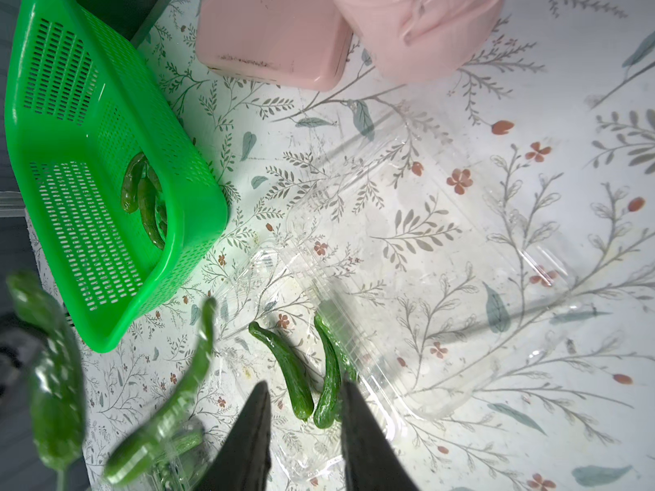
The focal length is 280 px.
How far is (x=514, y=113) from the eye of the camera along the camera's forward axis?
19.2cm

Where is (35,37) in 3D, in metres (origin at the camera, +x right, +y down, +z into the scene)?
(-0.371, -0.246, 0.317)

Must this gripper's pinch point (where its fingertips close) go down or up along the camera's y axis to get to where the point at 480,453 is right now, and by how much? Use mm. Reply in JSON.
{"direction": "down", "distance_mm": 102}

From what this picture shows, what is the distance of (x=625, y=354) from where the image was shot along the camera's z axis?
7.19 inches

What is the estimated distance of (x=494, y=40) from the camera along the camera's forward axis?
0.628 ft

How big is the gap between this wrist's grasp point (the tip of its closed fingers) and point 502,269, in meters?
0.173

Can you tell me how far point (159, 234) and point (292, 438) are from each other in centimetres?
28.9

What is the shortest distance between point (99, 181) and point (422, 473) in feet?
1.850

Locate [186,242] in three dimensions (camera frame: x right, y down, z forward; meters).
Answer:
(-0.131, -0.003, 0.245)

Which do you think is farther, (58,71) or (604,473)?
(58,71)

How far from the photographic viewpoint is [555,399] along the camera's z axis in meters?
0.201

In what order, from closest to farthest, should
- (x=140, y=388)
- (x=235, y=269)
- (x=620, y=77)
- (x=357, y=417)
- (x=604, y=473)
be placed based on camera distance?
(x=357, y=417) → (x=620, y=77) → (x=604, y=473) → (x=235, y=269) → (x=140, y=388)

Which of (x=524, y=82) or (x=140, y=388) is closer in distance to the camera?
(x=524, y=82)

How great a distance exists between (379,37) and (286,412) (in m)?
0.336

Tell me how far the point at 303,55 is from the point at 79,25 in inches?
9.02

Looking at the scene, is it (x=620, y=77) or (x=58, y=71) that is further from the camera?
(x=58, y=71)

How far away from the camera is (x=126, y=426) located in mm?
495

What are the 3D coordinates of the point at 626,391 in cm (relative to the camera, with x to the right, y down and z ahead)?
(18.2, 8.3, 18.4)

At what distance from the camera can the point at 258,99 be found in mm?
282

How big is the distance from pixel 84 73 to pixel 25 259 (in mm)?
528

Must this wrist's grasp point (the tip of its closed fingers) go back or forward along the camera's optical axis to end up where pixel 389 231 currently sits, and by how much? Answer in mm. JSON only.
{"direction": "forward", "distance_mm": 142}

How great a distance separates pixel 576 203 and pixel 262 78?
0.854 ft

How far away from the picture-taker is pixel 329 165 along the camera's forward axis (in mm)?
255

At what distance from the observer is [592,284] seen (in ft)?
0.608

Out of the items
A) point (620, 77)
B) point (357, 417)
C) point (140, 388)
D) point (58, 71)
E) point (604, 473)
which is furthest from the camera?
point (140, 388)

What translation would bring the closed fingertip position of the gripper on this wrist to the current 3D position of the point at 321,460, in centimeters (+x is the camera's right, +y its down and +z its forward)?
(-0.1, 16.6, 20.2)

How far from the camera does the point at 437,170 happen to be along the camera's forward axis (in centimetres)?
21.6
